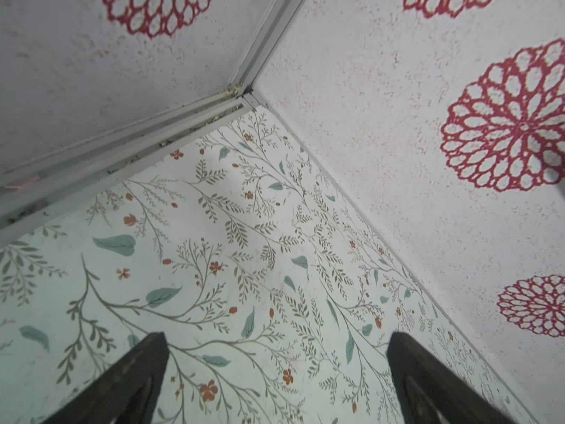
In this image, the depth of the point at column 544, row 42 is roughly 31.6 centimetres.
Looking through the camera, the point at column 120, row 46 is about 22.9 centimetres away.
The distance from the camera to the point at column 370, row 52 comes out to 39.5 centimetres.
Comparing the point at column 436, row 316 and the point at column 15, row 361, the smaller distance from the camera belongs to the point at column 15, row 361.
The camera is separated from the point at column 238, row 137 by 37.8 centimetres.
